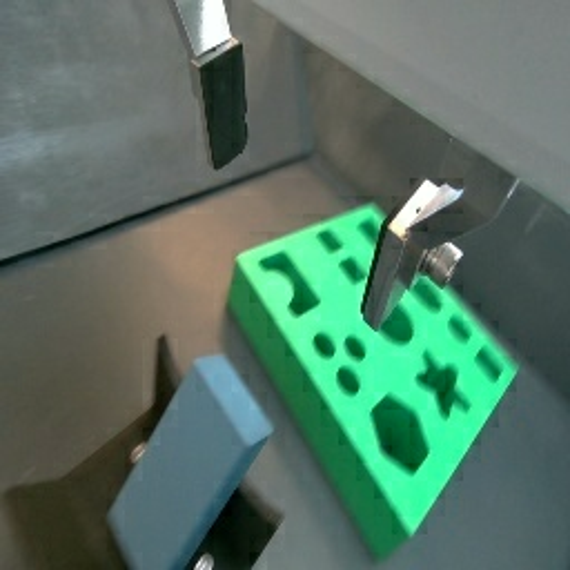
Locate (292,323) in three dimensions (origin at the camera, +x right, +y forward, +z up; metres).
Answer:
(0.013, 0.318, -0.027)

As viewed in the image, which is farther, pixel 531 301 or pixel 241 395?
pixel 531 301

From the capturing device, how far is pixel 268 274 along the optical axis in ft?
1.12

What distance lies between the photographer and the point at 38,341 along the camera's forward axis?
0.945 feet

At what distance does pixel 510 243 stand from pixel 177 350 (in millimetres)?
444

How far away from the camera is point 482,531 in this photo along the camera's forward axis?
12.58 inches

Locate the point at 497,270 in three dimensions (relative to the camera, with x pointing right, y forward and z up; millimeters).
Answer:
(305, 480, 15)

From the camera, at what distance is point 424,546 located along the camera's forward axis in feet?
0.97

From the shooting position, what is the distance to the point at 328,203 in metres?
0.55

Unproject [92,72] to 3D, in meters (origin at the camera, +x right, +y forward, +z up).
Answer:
(-0.199, 0.368, 0.170)

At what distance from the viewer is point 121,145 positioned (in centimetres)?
38.4

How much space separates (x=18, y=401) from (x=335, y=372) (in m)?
0.25

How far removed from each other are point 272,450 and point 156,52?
1.215 feet

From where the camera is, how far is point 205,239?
41.7 centimetres

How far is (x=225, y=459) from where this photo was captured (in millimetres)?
184

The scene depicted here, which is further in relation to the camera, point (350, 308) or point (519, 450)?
point (519, 450)

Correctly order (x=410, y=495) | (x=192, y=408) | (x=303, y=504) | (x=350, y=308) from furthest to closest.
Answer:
(x=350, y=308) → (x=303, y=504) → (x=410, y=495) → (x=192, y=408)

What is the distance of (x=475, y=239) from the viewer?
493 millimetres

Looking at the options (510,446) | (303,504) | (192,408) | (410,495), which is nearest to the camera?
(192,408)

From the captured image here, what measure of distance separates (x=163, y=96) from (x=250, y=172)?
5.65 inches

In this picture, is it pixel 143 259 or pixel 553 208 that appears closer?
pixel 143 259

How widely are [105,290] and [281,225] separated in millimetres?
233

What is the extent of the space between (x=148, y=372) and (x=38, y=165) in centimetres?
18.6
